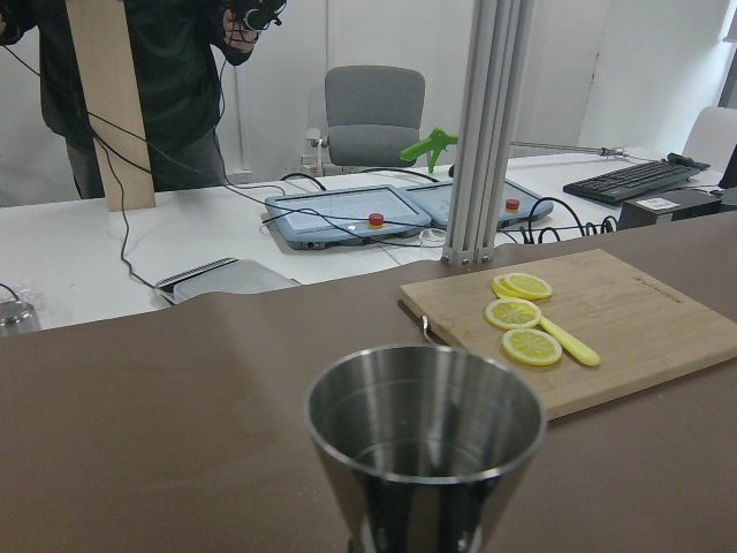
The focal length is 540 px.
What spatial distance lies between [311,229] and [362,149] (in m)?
1.469

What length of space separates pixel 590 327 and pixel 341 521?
0.353 m

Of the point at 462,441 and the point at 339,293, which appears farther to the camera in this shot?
the point at 339,293

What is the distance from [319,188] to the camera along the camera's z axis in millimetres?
1252

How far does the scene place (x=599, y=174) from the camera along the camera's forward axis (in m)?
1.503

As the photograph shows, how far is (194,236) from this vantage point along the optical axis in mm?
1018

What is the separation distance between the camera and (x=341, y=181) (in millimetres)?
1308

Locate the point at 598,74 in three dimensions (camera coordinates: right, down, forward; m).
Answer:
(0.995, -0.892, 2.324)

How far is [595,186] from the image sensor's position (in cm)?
133.3

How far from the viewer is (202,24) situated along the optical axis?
125.2cm

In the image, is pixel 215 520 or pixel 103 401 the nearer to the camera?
pixel 215 520

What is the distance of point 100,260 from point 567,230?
2.816 ft

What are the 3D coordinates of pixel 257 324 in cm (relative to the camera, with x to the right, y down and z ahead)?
(-12.2, 4.9, 58.7)

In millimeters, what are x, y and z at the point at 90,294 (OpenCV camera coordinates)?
(-426, 23, 817)

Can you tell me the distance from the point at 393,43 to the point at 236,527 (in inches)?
101.30

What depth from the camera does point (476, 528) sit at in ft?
0.623

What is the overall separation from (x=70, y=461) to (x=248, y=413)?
138 millimetres

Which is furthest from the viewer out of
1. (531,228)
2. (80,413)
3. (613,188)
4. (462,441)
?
(613,188)

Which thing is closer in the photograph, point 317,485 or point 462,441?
point 462,441

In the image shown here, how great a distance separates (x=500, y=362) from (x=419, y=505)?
358 millimetres

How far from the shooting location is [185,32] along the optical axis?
4.014 feet

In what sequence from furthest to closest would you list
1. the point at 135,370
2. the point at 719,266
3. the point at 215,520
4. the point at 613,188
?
the point at 613,188 > the point at 719,266 > the point at 135,370 > the point at 215,520

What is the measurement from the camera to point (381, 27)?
251.1 cm
